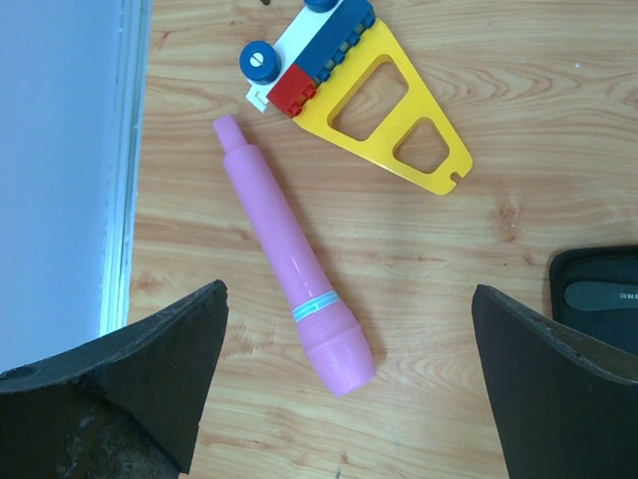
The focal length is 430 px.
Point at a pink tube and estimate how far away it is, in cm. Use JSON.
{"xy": [335, 344], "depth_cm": 29.7}
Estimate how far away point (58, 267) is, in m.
0.406
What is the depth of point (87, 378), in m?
0.071
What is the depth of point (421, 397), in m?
0.323
